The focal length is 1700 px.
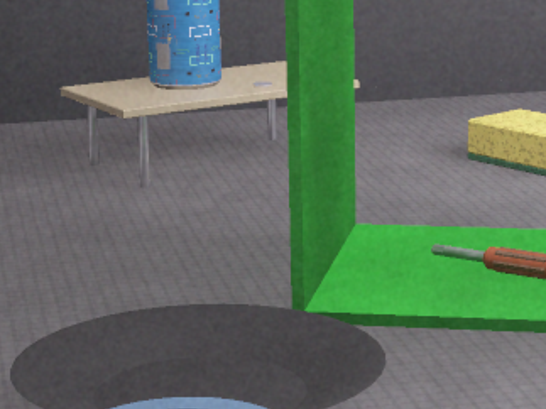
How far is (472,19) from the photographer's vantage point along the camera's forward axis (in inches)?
73.67

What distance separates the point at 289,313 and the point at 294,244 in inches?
2.27

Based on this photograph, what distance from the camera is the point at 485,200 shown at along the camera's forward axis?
143.4 centimetres

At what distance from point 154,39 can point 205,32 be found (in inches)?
1.85

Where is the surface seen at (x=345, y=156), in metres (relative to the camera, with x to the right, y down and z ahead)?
(0.055, -0.036, 1.278)

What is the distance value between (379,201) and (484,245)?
0.611 feet

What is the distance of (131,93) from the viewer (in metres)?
1.54

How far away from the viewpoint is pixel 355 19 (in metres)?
1.84

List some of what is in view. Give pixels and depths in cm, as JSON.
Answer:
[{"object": "can", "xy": [183, 19], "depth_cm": 153.4}]

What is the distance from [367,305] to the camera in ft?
3.72

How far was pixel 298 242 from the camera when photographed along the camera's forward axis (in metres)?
1.11

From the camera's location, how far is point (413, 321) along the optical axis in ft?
3.64

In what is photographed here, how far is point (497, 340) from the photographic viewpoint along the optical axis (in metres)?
1.08

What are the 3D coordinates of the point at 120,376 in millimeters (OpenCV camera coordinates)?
(-91, 103, 1025)
